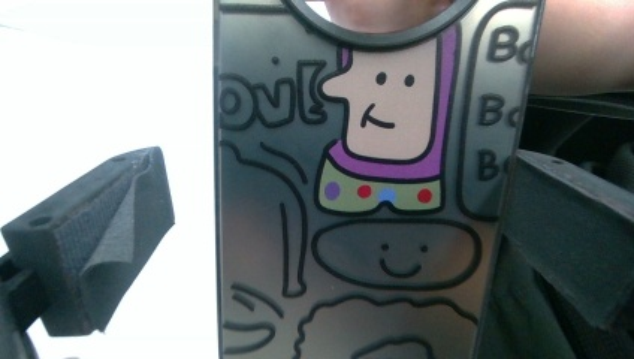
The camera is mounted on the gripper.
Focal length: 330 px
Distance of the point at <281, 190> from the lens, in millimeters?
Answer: 89mm
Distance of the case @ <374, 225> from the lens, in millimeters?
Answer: 91mm
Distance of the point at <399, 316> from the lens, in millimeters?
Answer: 97mm
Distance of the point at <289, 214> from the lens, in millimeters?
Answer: 90mm
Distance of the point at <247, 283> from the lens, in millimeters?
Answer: 95mm
